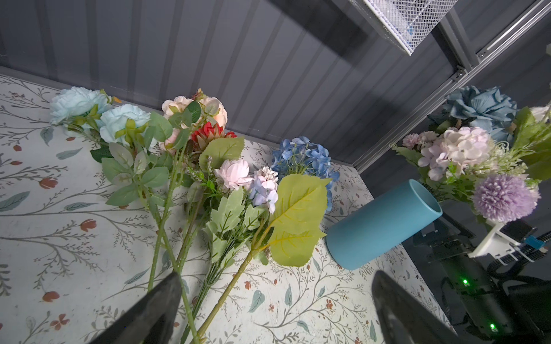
**Question:** What is the longest measurement of the teal cylindrical vase? Use metres.
**Answer:** 0.220 metres

